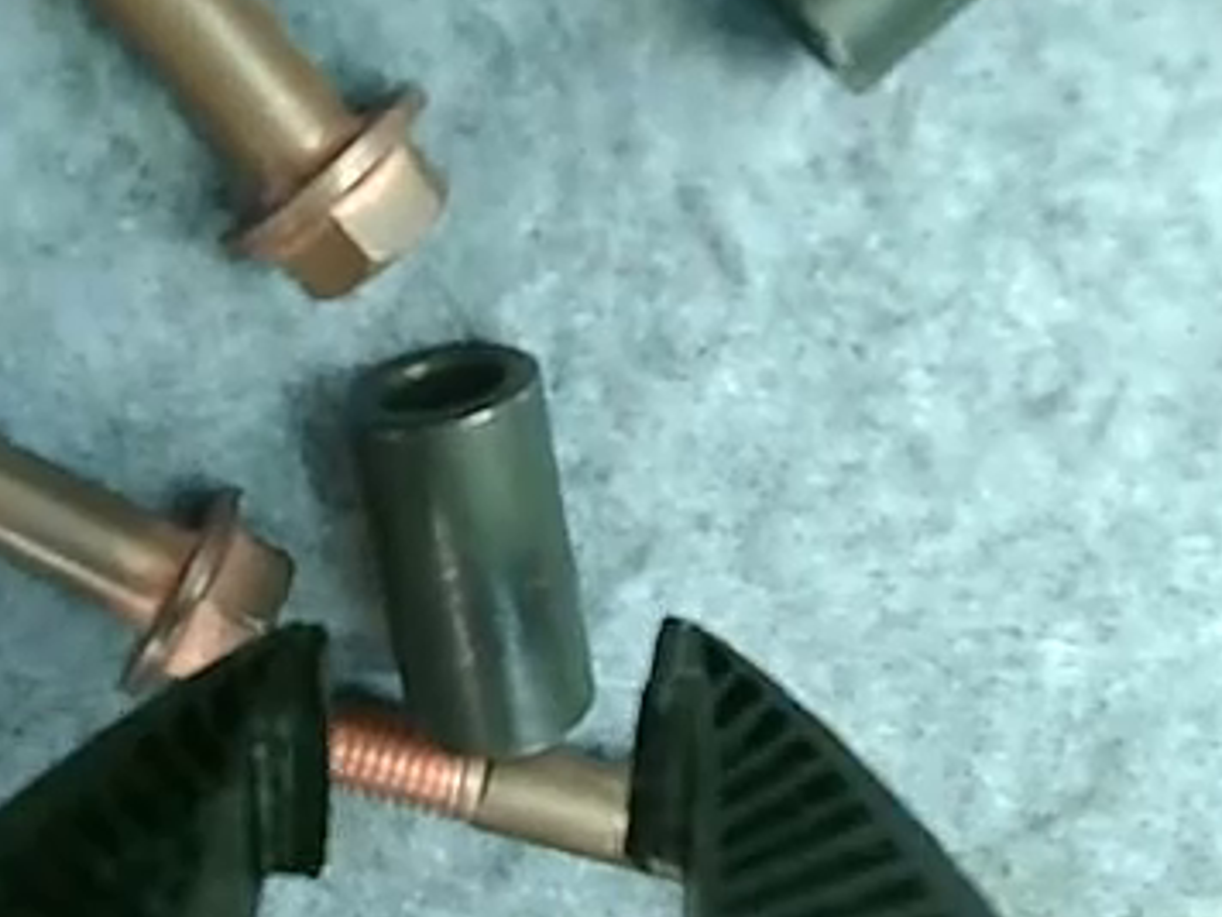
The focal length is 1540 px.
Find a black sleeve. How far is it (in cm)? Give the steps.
Position in the image: (468, 540)
Endpoints: (435, 348), (508, 757)
Apparent size = sqrt((508 - 435)^2 + (757 - 348)^2) = 415 px
Actual size ≈ 3.8 cm
Depth = focal length * actual size / apparent size = 1540 * 3.8 / 415 = 14.1 cm
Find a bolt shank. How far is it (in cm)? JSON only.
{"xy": [482, 774], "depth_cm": 15.1}
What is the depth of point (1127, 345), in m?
0.145
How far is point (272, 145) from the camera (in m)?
0.120
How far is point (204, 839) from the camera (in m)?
0.101
